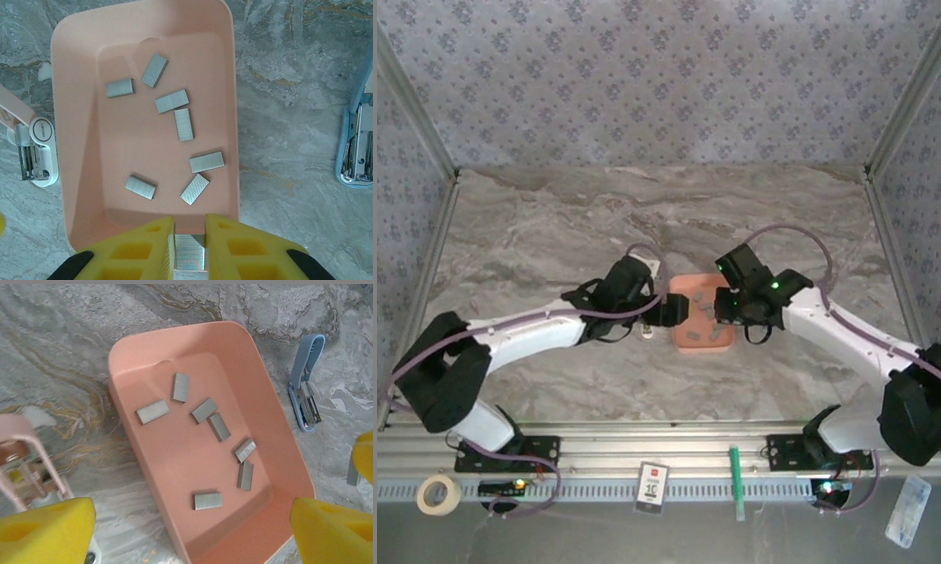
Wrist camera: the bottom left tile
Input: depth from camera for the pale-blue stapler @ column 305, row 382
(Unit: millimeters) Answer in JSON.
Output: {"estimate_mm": 271}
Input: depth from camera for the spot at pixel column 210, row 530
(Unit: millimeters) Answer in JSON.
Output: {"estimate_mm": 194}
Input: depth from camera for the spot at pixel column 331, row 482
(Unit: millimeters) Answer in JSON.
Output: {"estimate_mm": 283}
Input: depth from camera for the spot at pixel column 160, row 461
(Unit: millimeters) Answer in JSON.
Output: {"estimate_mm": 185}
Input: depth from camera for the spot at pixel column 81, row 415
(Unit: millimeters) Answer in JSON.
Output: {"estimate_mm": 167}
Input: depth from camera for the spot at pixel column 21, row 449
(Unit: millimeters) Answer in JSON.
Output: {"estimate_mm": 97}
